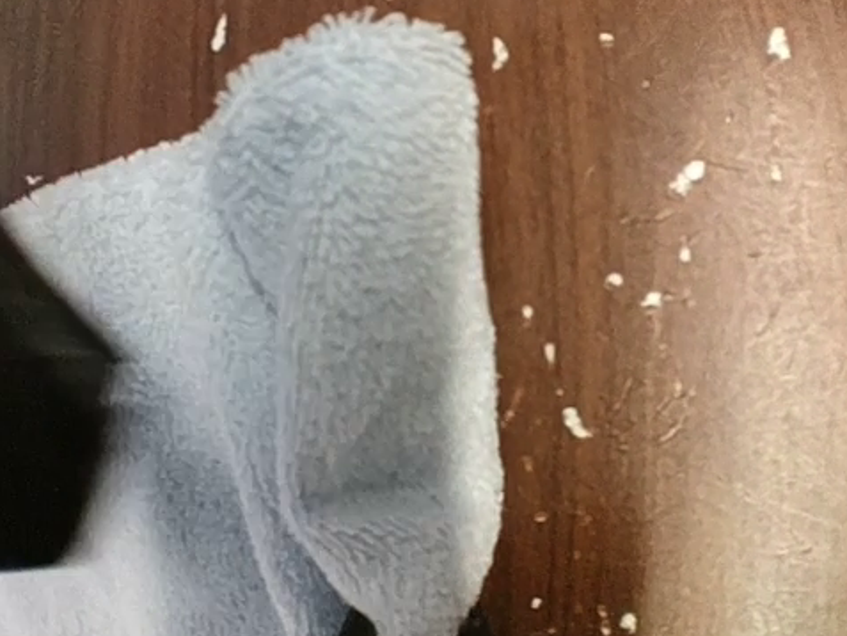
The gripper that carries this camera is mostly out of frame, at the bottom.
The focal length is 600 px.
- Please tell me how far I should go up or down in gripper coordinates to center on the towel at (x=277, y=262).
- 5.2 centimeters up
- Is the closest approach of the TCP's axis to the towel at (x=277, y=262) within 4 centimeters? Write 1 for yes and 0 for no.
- 0
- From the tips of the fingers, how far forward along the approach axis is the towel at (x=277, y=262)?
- around 3.4 centimeters
